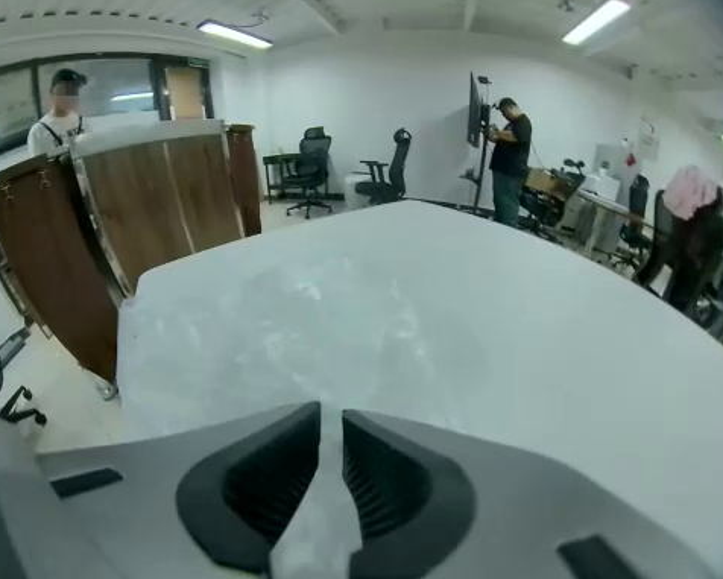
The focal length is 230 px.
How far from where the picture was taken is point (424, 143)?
2.925 metres

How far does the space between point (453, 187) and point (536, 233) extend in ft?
4.239

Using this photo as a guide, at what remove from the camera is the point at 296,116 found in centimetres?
312.5

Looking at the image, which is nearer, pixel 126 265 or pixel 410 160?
pixel 126 265

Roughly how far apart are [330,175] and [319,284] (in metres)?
3.832

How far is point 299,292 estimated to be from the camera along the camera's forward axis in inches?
8.49

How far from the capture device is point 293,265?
0.258 metres

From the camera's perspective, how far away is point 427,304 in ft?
0.676

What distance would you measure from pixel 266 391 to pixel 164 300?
0.169 m

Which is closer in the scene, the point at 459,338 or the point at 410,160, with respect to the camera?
the point at 459,338

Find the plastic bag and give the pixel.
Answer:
(312, 534)

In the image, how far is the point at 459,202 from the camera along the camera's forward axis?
126.51 inches

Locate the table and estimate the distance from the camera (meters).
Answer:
(489, 336), 0.174 meters

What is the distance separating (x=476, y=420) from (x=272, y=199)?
14.735ft

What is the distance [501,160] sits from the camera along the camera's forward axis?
2.256 m

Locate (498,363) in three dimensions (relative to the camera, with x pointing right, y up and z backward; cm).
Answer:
(10.0, -5.2, -15.1)

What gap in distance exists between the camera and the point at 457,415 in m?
0.121

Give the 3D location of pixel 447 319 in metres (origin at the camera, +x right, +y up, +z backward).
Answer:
(0.073, -0.025, -0.189)

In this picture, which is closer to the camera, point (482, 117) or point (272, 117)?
point (482, 117)
